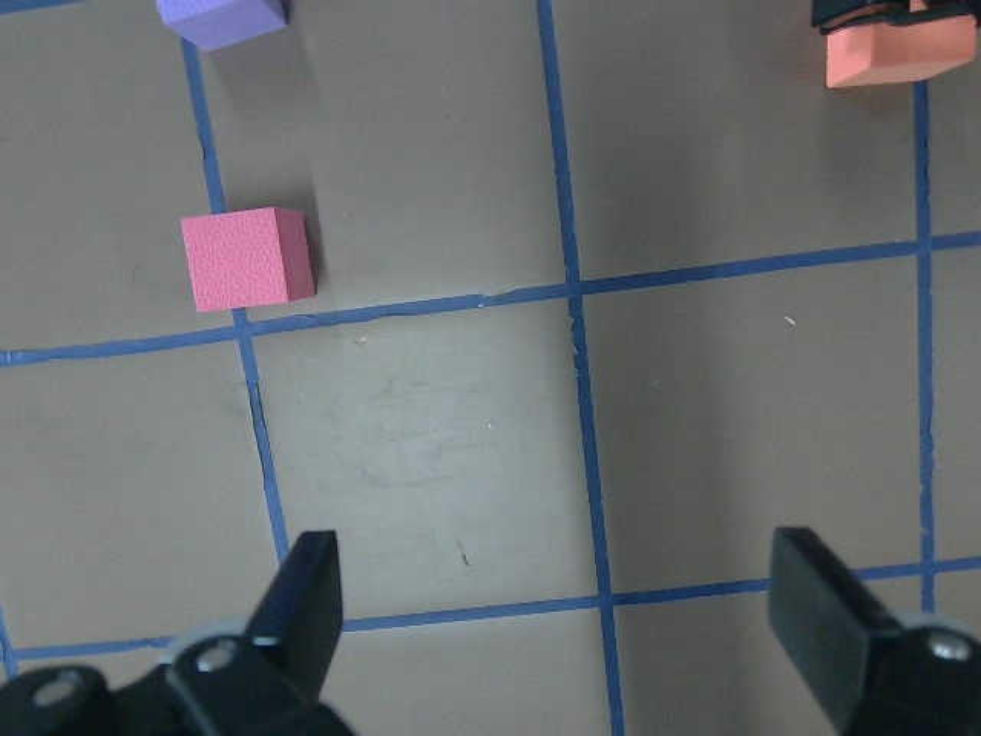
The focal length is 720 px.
the pinkish-red block @ column 247, row 256 or the purple block @ column 212, row 23 closer to end-of-arm tool	pinkish-red block
